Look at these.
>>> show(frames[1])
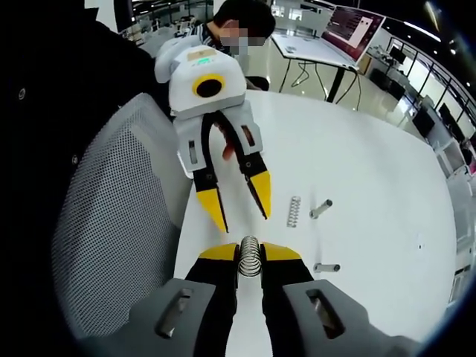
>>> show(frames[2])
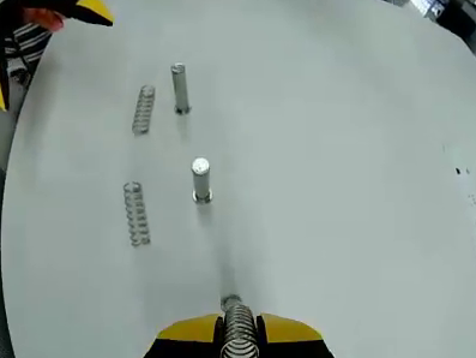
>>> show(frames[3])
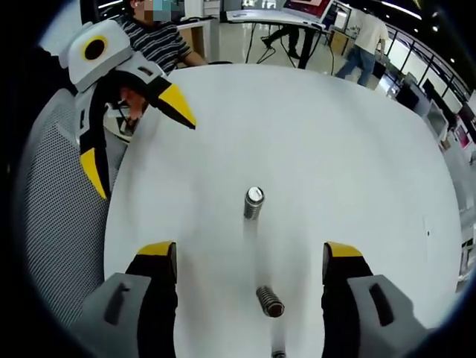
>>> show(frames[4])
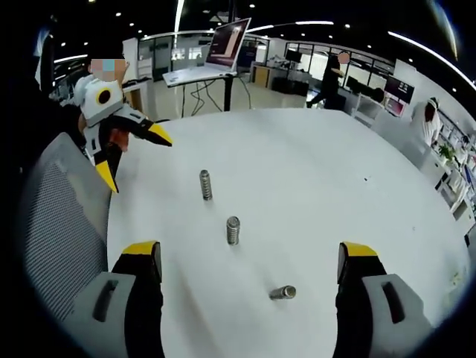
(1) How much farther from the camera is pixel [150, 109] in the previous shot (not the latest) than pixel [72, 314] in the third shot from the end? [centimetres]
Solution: 9.7 cm
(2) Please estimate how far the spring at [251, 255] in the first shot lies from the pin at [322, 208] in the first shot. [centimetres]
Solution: approx. 15.3 cm
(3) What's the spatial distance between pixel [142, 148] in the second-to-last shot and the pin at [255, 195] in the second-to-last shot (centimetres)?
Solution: approx. 19.9 cm
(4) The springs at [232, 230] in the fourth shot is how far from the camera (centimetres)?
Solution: approx. 17.7 cm
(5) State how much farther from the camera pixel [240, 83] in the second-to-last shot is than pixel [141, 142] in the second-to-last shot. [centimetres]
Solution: approx. 7.7 cm
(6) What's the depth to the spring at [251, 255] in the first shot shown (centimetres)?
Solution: approx. 10.2 cm
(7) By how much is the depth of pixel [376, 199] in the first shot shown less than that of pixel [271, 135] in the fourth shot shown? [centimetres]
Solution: 20.0 cm
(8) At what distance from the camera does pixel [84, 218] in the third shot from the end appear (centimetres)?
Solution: approx. 19.3 cm
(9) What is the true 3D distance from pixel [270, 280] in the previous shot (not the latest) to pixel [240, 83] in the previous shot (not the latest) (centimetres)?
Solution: approx. 34.2 cm
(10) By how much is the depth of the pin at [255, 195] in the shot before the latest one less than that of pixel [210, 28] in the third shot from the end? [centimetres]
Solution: 19.1 cm
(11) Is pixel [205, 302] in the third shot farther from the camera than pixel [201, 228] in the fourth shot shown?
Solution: no
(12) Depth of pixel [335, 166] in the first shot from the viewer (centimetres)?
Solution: approx. 29.9 cm
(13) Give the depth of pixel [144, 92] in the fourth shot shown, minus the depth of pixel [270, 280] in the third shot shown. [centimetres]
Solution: 130.0 cm
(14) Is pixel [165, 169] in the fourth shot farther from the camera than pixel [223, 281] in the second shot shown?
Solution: yes
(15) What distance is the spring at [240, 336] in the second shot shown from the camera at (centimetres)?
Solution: approx. 9.5 cm
